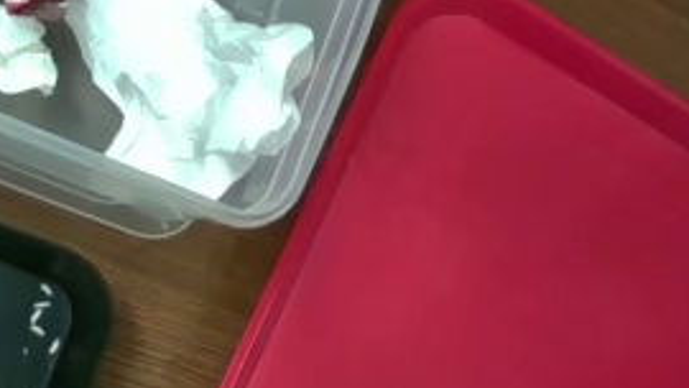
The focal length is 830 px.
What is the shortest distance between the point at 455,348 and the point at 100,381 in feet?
0.538

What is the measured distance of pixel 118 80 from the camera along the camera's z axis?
0.321m

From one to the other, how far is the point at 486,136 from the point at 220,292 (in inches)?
5.98

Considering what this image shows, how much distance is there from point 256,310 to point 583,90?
0.204m

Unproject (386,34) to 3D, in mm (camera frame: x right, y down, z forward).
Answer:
(17, -73, 394)

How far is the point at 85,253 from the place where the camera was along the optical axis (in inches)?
13.08

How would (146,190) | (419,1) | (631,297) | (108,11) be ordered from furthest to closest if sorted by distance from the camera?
(631,297) > (419,1) > (108,11) > (146,190)

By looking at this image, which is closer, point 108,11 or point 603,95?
point 108,11

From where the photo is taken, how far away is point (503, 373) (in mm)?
407

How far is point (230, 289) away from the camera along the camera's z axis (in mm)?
358

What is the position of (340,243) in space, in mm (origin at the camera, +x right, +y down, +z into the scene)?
(-3, 22, 380)

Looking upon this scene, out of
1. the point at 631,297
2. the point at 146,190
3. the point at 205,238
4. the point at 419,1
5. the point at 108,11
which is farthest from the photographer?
the point at 631,297

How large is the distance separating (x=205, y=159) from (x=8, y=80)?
8.1 centimetres

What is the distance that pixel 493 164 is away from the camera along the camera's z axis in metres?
0.420

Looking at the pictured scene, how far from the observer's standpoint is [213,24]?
31.0 cm

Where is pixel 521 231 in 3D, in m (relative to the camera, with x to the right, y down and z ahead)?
(0.081, 0.018, 0.421)

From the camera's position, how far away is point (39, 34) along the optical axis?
30.6 cm

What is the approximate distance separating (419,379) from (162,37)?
192 mm

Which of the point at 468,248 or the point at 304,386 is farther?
the point at 468,248

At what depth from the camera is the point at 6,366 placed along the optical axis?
30.9cm

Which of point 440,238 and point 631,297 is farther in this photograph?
point 631,297

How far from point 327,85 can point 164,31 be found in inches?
3.07

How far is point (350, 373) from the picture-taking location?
1.227 ft
